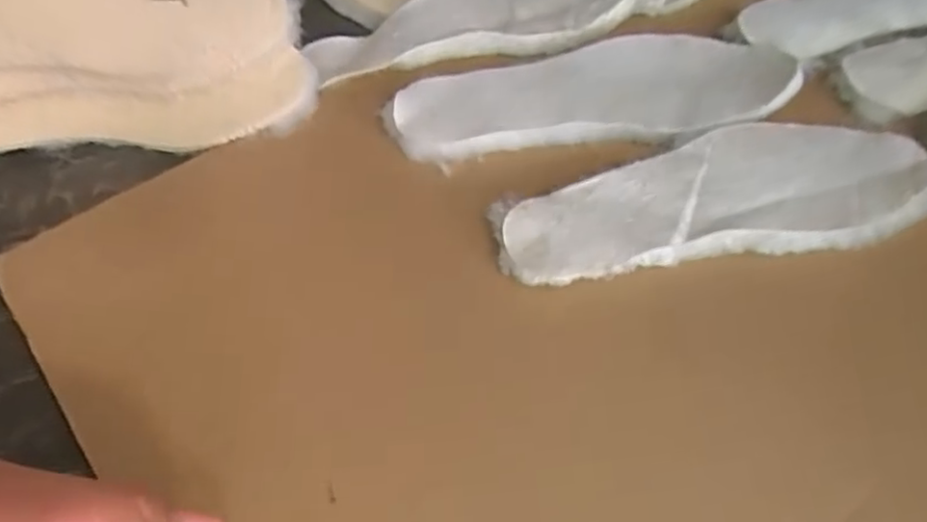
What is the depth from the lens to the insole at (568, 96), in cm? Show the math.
Opposite edges: (385, 116), (801, 70)
True size across the view ≈ 29.2 cm
Apparent size = √((801 - 385)² + (116 - 70)²) = 419 px
Focal length ≈ 680 px
Depth = focal length × true size / apparent size = 680 × 29.2 / 419 = 47.4 cm
